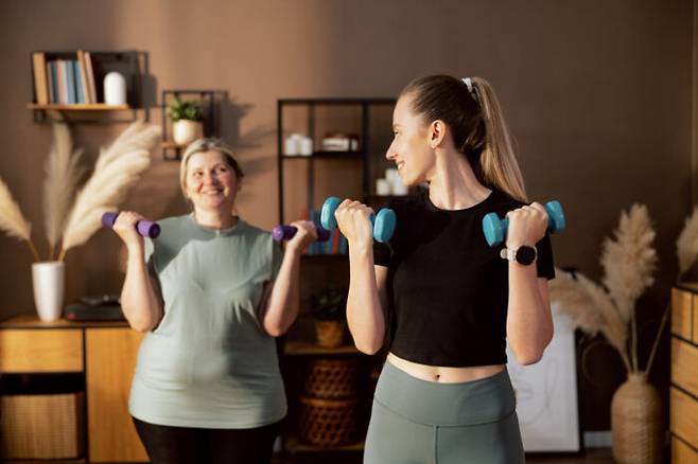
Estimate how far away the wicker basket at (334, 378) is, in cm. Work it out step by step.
Edges: (305, 379), (356, 379)
Actual size ≈ 24.3 cm
Size in the image = 356 − 305 = 51 px
Focal length ≈ 800 px
Depth = focal length × actual size ÷ size in the image = 800 × 24.3 ÷ 51 = 381.2 cm
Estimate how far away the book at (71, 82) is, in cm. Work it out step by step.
Edges: (68, 59), (72, 104)
Actual size ≈ 21.8 cm
Size in the image = √((72 − 68)² + (104 − 59)²) = 45 px
Depth = focal length × actual size ÷ size in the image = 800 × 21.8 ÷ 45 = 387.6 cm
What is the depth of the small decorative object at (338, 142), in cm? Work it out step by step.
Edges: (321, 142), (359, 142)
Actual size ≈ 18.2 cm
Size in the image = 359 − 321 = 38 px
Depth = focal length × actual size ÷ size in the image = 800 × 18.2 ÷ 38 = 383.2 cm
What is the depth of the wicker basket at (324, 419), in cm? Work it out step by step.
Edges: (298, 421), (356, 421)
Actual size ≈ 27.2 cm
Size in the image = 356 − 298 = 58 px
Depth = focal length × actual size ÷ size in the image = 800 × 27.2 ÷ 58 = 375.2 cm
